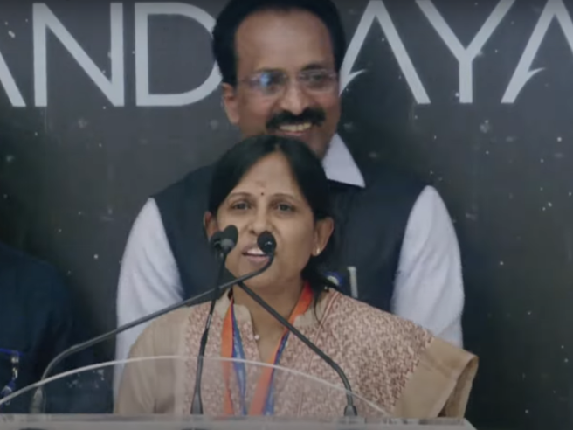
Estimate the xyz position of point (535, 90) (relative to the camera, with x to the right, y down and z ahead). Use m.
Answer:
(0.68, -0.34, 6.19)

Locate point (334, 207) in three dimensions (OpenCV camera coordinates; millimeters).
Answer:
(129, -20, 6069)

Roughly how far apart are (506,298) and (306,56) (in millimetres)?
864

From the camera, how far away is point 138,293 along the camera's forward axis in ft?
20.2

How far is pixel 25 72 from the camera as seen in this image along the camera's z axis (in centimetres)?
629

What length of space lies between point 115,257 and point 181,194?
26 cm

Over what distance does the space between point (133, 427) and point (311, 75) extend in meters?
2.70

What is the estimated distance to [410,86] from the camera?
6.21 m

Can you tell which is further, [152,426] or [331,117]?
[331,117]

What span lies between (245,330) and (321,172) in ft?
1.79

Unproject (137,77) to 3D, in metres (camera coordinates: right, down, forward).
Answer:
(-0.42, -0.38, 6.27)

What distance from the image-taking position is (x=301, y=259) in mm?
5935

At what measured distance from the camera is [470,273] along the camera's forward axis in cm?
616

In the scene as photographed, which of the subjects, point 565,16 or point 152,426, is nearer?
point 152,426

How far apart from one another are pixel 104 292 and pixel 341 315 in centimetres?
72

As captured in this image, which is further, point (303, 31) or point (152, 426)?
point (303, 31)

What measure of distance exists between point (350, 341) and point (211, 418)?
206 cm

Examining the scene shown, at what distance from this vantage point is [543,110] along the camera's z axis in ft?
20.3

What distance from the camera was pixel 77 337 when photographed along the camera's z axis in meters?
6.15

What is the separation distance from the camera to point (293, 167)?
6.02 metres

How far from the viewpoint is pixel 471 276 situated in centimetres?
616
